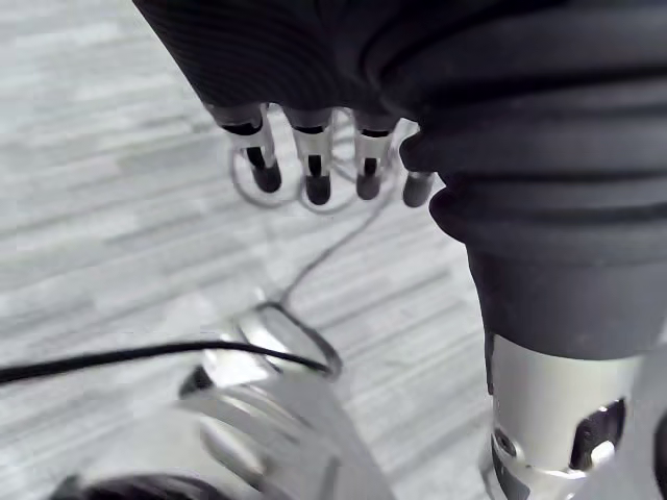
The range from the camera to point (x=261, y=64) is 7 cm.
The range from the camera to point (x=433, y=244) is 72 cm.
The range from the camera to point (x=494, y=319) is 7 cm.
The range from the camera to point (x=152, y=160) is 58 cm.
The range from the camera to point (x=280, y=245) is 62 cm.
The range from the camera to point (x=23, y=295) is 49 cm.
